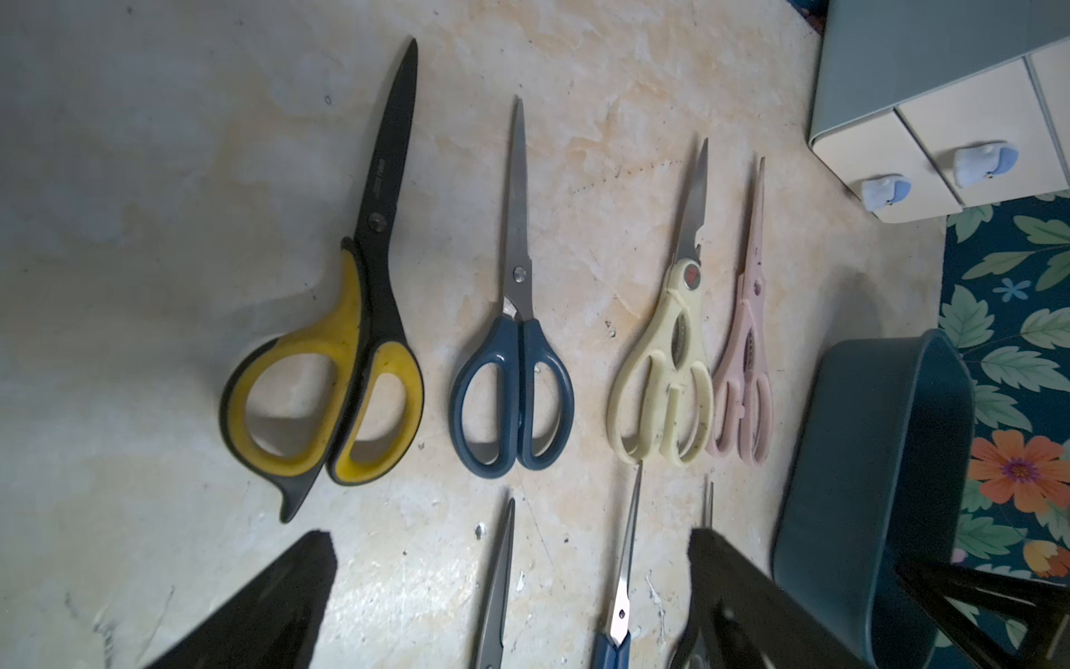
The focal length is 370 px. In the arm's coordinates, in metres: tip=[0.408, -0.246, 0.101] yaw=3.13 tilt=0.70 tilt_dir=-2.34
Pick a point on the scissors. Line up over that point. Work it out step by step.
Scissors: pixel (358, 335)
Going straight down, the gripper lands at: (425, 460)
Offset right in the picture ≈ -0.030 m
Offset up in the picture ≈ 0.053 m
Picture right, in the arm's axes = (cos(yaw), sin(yaw)) = (cos(3.13), sin(3.13)) = (-1.000, 0.012)
Picture up, in the arm's axes = (-sin(yaw), cos(yaw)) = (-0.012, -1.000)
Move = offset right · picture right + offset up · picture up = -0.030 · (-1.000, 0.012) + 0.053 · (-0.012, -1.000) = (0.029, -0.053) m
Target = tip + move = (0.408, -0.246) + (0.029, -0.053) = (0.437, -0.299) m
Length of the move = √(0.029² + (-0.053)²) = 0.060 m
Lined up to begin with (within 0.02 m)? 0.060 ≥ 0.02, so no
